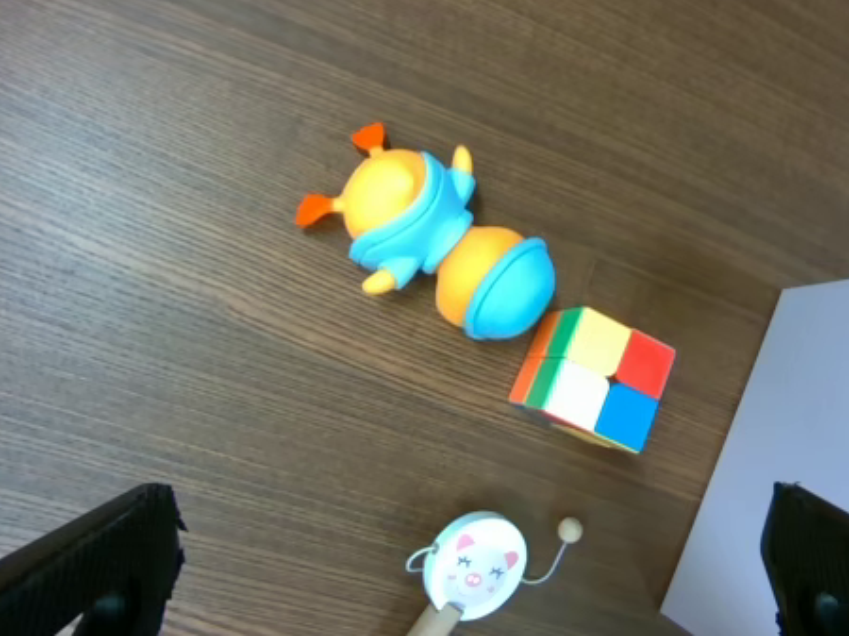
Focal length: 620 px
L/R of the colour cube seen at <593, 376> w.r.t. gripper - Right
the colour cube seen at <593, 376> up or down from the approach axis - Down
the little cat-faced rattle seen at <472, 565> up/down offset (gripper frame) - 15.6 centimetres down
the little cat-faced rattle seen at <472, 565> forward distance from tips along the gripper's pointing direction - 12.2 centimetres
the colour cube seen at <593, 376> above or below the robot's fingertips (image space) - Above
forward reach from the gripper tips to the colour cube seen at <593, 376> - 15.2 centimetres
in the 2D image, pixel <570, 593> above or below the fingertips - Below
